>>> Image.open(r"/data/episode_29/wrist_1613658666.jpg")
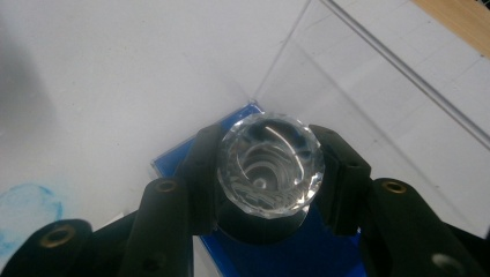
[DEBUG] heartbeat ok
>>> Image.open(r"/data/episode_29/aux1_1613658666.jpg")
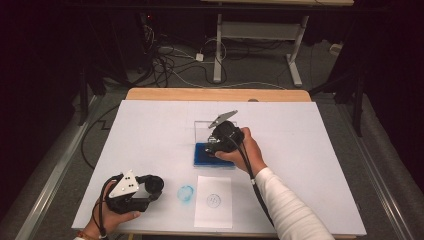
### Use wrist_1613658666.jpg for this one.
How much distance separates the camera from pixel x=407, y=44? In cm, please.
The scene depth at pixel x=407, y=44 is 23.9 cm.

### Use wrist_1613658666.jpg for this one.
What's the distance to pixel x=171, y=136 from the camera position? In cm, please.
The scene depth at pixel x=171, y=136 is 19.1 cm.

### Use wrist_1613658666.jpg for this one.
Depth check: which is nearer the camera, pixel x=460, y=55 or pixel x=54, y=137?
Between pixel x=460, y=55 and pixel x=54, y=137, the one that comes first in depth is pixel x=54, y=137.

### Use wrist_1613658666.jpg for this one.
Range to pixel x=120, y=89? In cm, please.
The camera is separated from pixel x=120, y=89 by 20.5 cm.

